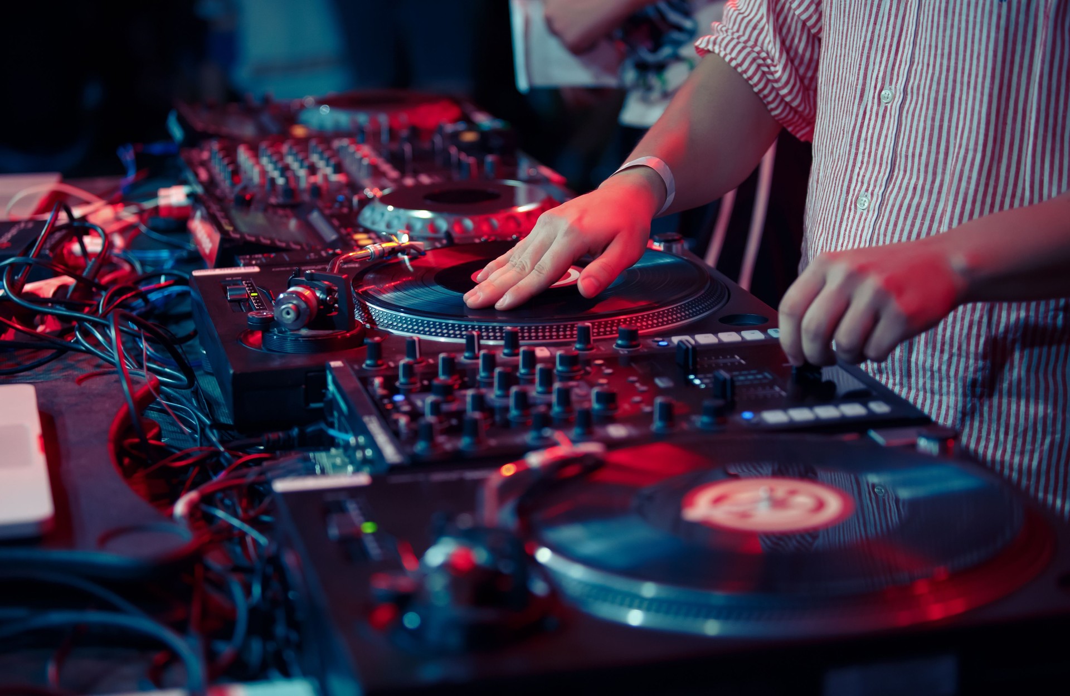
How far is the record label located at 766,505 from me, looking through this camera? 99.6 centimeters
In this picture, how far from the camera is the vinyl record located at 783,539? 96.2 centimeters
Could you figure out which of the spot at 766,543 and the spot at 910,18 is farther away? the spot at 910,18
